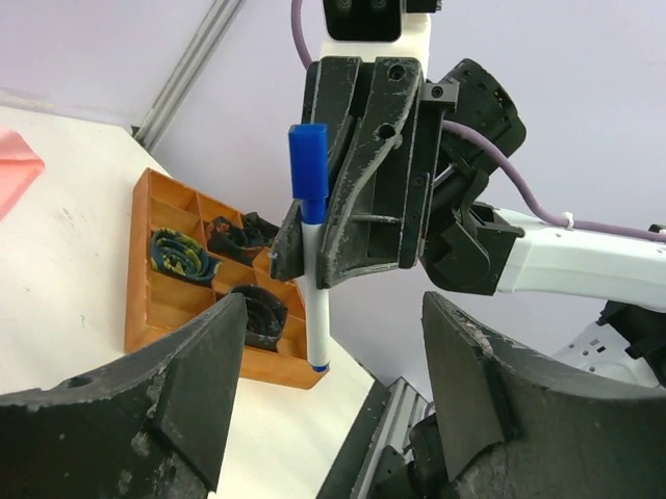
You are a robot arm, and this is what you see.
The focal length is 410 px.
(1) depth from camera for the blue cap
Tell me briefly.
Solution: 12.8 centimetres, roughly.
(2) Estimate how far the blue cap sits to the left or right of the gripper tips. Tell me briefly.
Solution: Around 0.7 centimetres to the left.
